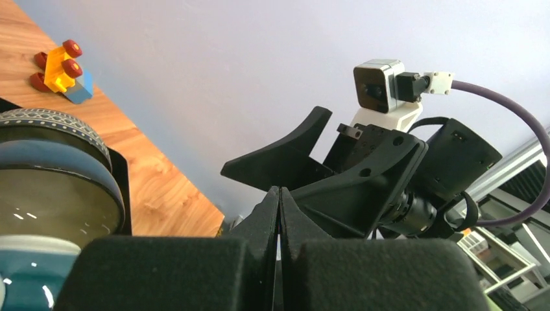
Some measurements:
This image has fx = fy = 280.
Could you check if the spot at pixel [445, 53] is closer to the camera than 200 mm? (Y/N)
N
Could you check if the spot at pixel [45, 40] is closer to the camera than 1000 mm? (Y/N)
Y
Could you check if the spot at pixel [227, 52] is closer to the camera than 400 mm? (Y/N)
N
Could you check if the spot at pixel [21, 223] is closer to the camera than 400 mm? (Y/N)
Y
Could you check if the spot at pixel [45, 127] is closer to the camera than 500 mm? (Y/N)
Y
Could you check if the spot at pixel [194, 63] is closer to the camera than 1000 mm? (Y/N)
Y
